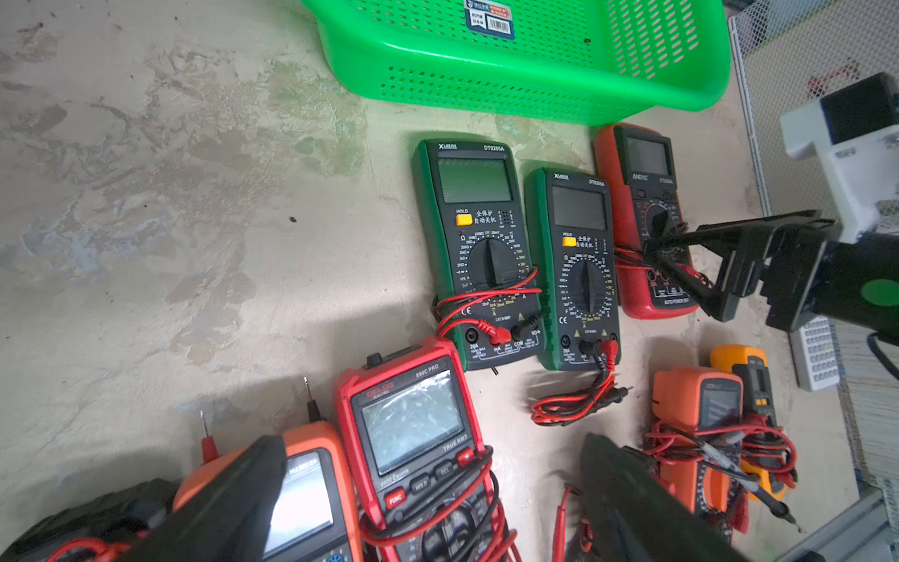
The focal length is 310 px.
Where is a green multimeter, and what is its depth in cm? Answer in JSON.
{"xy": [566, 197], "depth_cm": 28.2}
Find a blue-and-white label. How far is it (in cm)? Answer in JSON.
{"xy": [482, 24], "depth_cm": 29.8}
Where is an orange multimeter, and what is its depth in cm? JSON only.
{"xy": [313, 531], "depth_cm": 16.5}
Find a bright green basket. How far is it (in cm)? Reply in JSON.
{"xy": [445, 59], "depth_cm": 19.0}
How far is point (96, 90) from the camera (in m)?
0.191
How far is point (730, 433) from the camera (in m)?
0.280
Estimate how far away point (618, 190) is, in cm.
31.3
